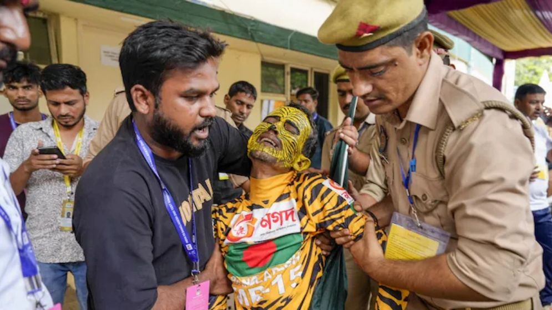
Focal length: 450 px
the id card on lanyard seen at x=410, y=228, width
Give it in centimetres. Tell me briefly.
Roughly 15.2 cm.
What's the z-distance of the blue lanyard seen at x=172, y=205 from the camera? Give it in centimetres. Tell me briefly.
Depth: 116.8 cm.
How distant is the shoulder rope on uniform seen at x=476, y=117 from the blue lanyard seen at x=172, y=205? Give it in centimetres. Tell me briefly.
Estimated: 76.4 cm.
